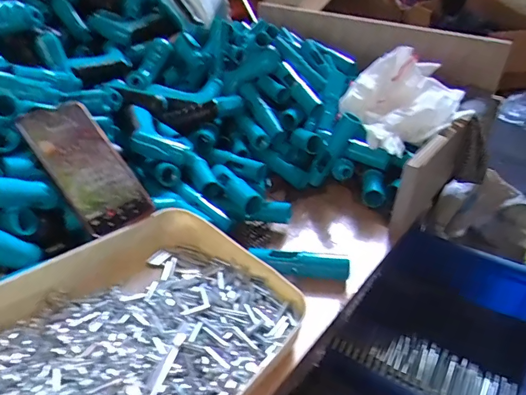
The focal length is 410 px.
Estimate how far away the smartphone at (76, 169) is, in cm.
45.4
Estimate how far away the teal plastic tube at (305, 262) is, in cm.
48.2
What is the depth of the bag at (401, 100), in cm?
64.5
